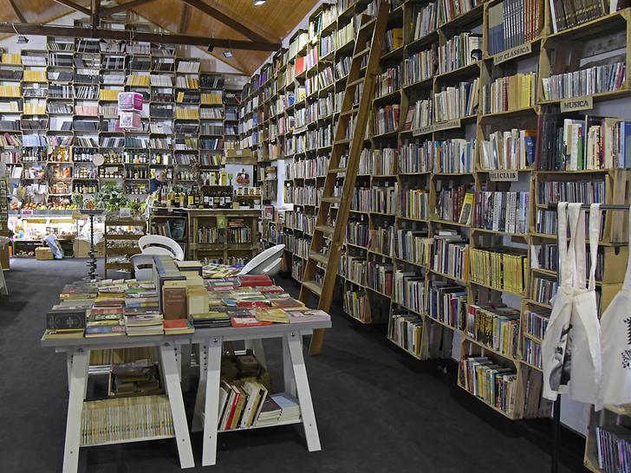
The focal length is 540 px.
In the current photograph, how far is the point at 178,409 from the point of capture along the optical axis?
2905 mm

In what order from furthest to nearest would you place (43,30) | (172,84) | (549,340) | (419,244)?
(172,84), (43,30), (419,244), (549,340)

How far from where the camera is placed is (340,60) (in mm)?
6740

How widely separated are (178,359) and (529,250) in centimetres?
225

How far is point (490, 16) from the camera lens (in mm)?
3858

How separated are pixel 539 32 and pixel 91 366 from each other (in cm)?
392

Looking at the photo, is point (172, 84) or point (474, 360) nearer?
point (474, 360)

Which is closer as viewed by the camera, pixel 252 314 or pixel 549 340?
pixel 549 340

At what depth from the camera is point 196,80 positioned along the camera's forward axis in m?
13.3

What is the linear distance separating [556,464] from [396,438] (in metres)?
1.14

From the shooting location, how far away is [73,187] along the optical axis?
41.4 feet

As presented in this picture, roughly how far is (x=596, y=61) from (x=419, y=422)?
8.21ft

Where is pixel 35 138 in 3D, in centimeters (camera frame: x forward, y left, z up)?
(1240, 663, 232)

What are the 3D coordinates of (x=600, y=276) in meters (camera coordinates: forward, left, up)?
(2.96, -1.53, -0.22)

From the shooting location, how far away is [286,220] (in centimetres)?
890

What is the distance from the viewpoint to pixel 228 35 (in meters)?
11.7

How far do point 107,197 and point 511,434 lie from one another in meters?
6.52

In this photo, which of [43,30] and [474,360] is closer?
[474,360]

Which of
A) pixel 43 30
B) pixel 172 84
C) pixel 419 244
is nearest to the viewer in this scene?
pixel 419 244

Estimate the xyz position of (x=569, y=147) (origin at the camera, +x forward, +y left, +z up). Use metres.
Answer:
(3.14, -1.45, 0.51)

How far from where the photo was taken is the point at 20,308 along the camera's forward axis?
21.6 ft

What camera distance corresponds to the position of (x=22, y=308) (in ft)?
21.6

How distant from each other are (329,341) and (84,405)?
2.81 meters
